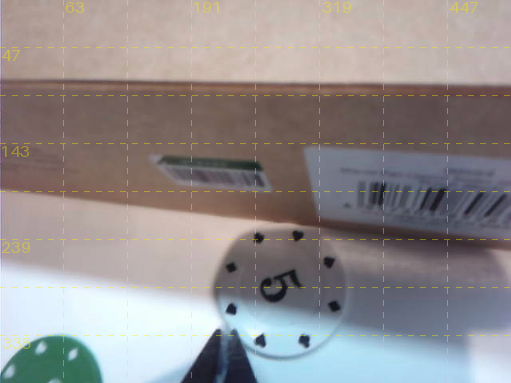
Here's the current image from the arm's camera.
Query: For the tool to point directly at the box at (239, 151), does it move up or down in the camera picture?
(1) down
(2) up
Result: 2
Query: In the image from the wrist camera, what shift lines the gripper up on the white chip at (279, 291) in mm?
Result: Right by 14 millimeters, then up by 0 millimeters
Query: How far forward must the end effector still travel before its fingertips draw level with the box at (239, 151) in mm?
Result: 5 millimeters
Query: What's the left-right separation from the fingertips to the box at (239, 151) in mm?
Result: Right by 5 millimeters
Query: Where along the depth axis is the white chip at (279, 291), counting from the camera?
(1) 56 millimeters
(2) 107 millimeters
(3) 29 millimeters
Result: 2
